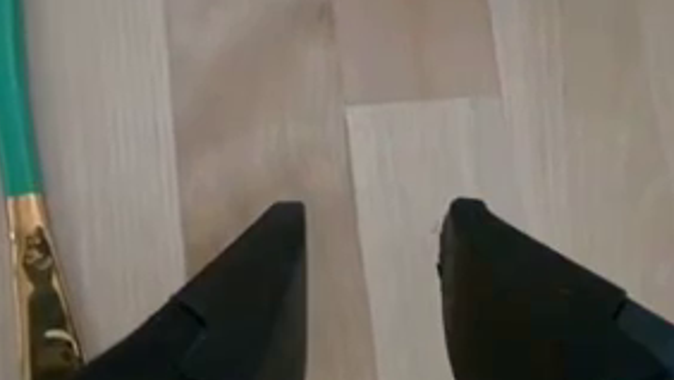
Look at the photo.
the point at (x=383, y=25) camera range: 0.22 m
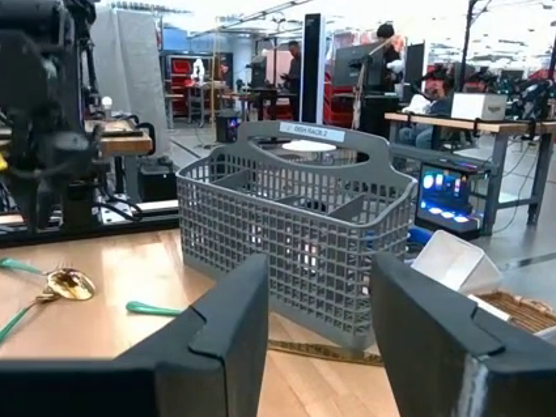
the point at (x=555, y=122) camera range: 3.30 m
